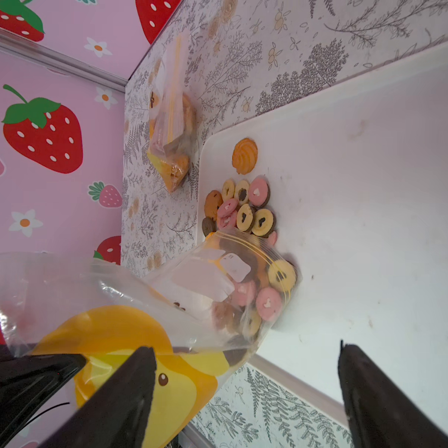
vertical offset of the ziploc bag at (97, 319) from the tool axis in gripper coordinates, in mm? Down: 20 millimetres
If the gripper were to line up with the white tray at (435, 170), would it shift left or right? Right
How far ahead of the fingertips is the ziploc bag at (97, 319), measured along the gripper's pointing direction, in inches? Approximately 1.5 inches
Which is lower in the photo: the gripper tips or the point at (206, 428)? The point at (206, 428)
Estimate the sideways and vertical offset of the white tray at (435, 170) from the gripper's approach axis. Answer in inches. Right: 5.2 inches, then up: 1.5 inches
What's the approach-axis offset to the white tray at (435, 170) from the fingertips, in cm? Approximately 11.2 centimetres
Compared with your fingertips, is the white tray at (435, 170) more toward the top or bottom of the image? Top
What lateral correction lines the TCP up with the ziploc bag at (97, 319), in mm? Left: 83 millimetres
